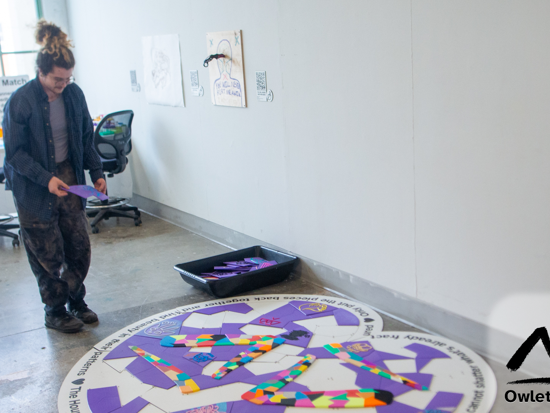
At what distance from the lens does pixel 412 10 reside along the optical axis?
304 centimetres

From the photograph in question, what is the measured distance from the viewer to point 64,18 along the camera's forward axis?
7.56 metres

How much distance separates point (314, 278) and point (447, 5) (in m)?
1.97

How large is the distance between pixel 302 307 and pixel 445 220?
105cm

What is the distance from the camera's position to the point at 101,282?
4432 mm

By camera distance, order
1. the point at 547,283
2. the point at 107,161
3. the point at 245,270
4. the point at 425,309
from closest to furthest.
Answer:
the point at 547,283 < the point at 425,309 < the point at 245,270 < the point at 107,161

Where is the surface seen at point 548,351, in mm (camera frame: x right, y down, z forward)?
(1180, 625, 2685)

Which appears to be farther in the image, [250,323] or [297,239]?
[297,239]

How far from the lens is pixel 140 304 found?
3.96m

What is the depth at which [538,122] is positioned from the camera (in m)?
2.57

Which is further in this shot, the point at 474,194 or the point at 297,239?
the point at 297,239

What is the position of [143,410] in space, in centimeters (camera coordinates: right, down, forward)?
(-56, 88, 266)

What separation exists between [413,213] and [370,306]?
0.69m

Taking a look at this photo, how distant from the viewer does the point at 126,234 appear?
5.70 meters

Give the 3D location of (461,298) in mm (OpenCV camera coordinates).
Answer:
(925, 456, 3091)

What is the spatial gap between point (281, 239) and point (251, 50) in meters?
1.35

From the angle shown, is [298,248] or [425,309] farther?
[298,248]

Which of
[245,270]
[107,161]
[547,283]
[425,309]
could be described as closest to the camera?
[547,283]

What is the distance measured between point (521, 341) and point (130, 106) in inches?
189

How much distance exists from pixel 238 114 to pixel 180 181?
132 centimetres

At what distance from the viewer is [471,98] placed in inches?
112

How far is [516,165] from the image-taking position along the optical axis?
2.69 metres

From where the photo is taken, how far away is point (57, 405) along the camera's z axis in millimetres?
2758
